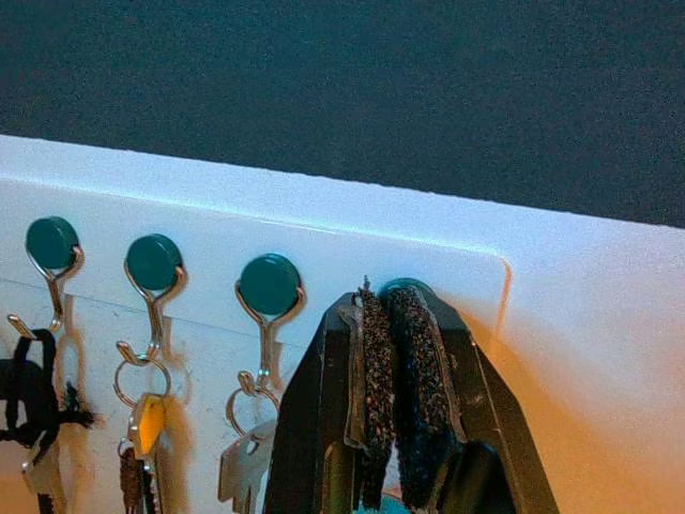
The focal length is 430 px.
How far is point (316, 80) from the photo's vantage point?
122mm

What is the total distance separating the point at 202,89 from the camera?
131 mm

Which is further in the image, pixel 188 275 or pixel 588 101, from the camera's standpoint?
pixel 188 275

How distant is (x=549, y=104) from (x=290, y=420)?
3.75 inches

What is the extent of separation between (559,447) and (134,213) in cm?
14.4

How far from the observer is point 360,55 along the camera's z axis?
0.118m

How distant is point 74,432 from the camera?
0.164 metres

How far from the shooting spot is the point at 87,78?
141 mm

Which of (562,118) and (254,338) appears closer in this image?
(562,118)

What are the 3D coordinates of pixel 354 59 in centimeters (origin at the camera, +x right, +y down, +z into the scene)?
(0.3, -5.3, 11.9)

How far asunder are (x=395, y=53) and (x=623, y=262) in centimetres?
7.9

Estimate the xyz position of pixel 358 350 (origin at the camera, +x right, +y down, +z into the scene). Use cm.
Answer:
(0.3, 1.8, 7.9)

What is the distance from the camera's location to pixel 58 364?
15.7cm

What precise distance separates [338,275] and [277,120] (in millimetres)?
49

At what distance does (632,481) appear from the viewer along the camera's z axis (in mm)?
113

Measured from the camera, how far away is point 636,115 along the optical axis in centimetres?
10.3

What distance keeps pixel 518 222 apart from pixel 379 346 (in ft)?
0.182

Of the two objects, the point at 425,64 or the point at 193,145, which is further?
the point at 193,145

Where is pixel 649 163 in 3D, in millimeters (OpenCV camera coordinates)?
(73, -21, 103)

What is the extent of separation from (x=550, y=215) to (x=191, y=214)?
0.339 feet

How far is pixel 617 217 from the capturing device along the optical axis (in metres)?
0.106
